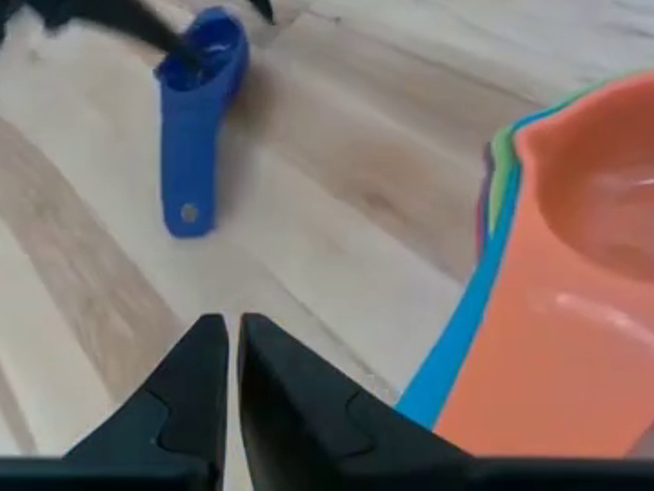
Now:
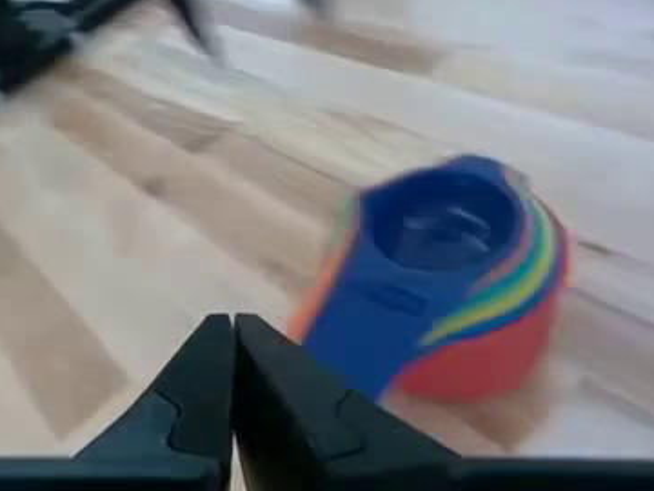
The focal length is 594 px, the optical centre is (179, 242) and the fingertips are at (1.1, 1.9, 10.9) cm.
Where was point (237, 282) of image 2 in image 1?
[329, 224]
